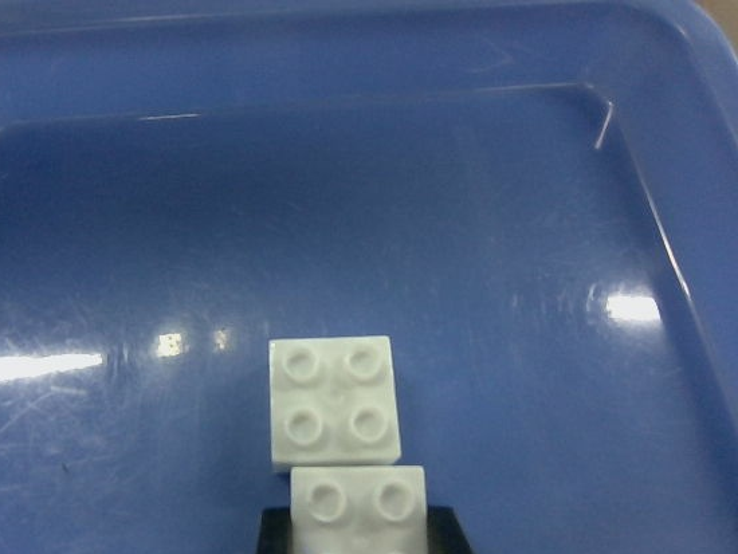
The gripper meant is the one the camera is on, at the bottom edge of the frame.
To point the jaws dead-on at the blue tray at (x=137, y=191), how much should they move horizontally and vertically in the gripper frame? Left 67 mm; up 94 mm
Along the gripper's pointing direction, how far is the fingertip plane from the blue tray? 49 mm
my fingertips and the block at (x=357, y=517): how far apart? 19 mm
